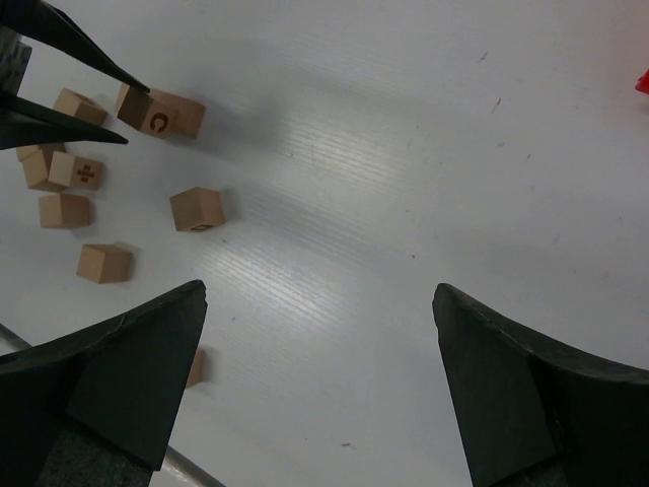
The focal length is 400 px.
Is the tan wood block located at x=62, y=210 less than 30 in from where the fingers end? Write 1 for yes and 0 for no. 1
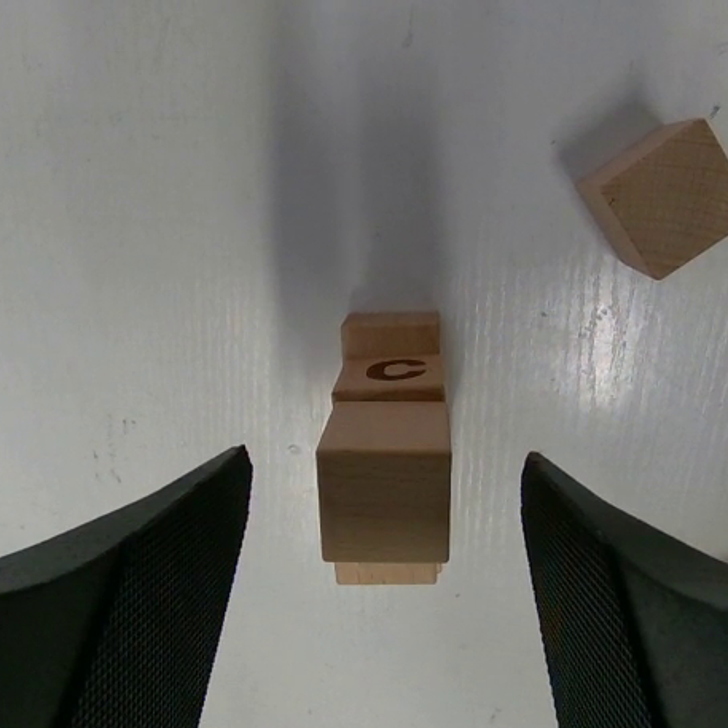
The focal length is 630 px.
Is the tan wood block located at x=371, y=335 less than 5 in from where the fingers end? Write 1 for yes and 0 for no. 1
